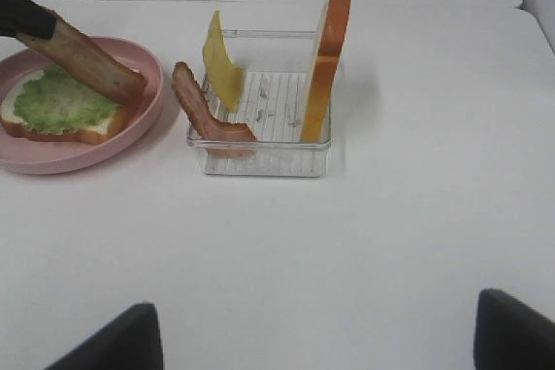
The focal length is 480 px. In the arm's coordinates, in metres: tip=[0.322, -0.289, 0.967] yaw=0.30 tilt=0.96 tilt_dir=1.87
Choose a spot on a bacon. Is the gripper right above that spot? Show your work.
Bacon: pixel (70, 49)
Spot straight below the gripper: below the image
Error right in the image ~ -0.217 m
Error up in the image ~ 0.337 m
Image right, in the arm's axes = (cos(yaw), sin(yaw)) = (cos(0.30), sin(0.30)) = (0.955, 0.296)
Image up, in the arm's axes = (-sin(yaw), cos(yaw)) = (-0.296, 0.955)
Move = error right * image right + error up * image up = -0.217 * (0.955, 0.296) + 0.337 * (-0.296, 0.955) = (-0.307, 0.258) m
Target = tip + move = (0.322, -0.289) + (-0.307, 0.258) = (0.015, -0.031) m
Distance to move = sqrt((-0.307)**2 + 0.258**2) = 0.401 m
Lined up (within 0.02 m)? 0.401 >= 0.02, so no
